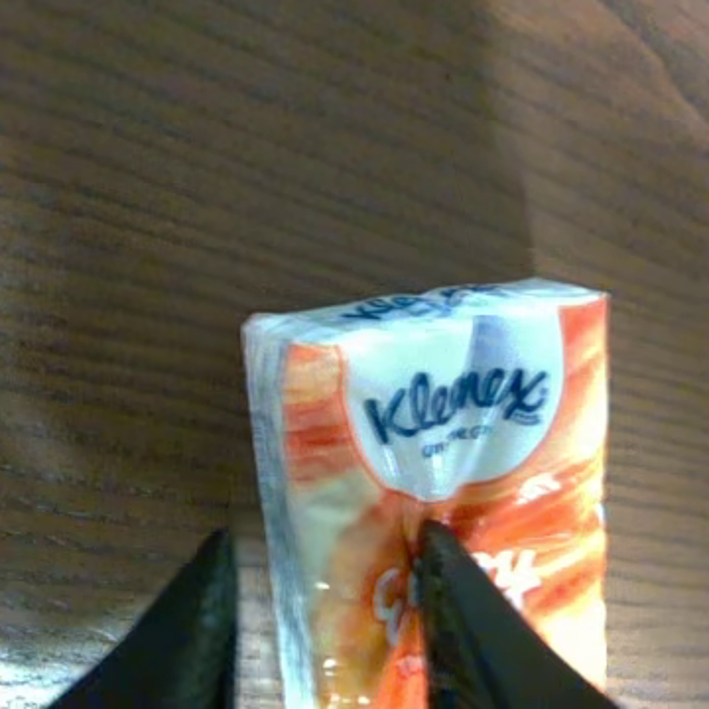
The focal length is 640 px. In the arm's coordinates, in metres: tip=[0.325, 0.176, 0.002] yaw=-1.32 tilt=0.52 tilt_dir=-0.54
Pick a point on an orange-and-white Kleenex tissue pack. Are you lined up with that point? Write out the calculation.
Orange-and-white Kleenex tissue pack: pixel (451, 463)
Where the gripper would land: (315, 586)
Offset right in the picture: about 0.016 m
Offset up in the picture: about 0.020 m
Picture right, in the arm's axes = (cos(yaw), sin(yaw)) = (cos(-1.32), sin(-1.32)) = (0.248, -0.969)
Picture up, in the arm's axes = (-sin(yaw), cos(yaw)) = (0.969, 0.248)
Move = offset right * picture right + offset up * picture up = 0.016 * (0.248, -0.969) + 0.020 * (0.969, 0.248) = (0.023, -0.011) m
Goal = tip + move = (0.325, 0.176) + (0.023, -0.011) = (0.348, 0.165) m
Distance to move = sqrt(0.023^2 + (-0.011)^2) = 0.025 m
Lined up (within 0.02 m)? 0.025 >= 0.02, so no
